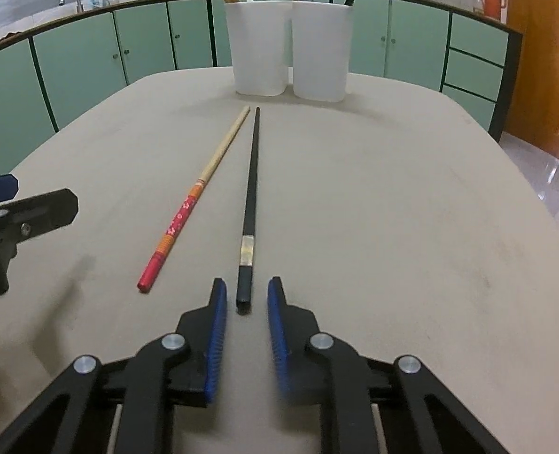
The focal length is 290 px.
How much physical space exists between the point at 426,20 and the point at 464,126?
4.800ft

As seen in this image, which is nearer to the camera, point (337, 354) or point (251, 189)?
point (337, 354)

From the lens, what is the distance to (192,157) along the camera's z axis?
22.3 centimetres

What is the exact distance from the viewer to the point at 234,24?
27.2 centimetres

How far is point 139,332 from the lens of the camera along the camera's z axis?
0.113 m

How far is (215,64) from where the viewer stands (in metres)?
1.957

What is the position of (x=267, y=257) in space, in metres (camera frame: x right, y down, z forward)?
(-0.006, 0.016, 0.149)

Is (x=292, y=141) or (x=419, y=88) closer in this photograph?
(x=292, y=141)

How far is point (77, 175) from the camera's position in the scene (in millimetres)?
208

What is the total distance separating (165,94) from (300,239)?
32.9 cm

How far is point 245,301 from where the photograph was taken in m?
0.124

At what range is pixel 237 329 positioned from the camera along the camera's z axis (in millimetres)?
119

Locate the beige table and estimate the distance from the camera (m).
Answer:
(410, 201), 0.186 m

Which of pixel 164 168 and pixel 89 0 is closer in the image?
pixel 164 168

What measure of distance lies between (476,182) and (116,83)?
166.7 centimetres

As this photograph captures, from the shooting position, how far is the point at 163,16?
1336 mm

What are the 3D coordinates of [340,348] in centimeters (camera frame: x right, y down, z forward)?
(1.9, 3.6, 7.9)
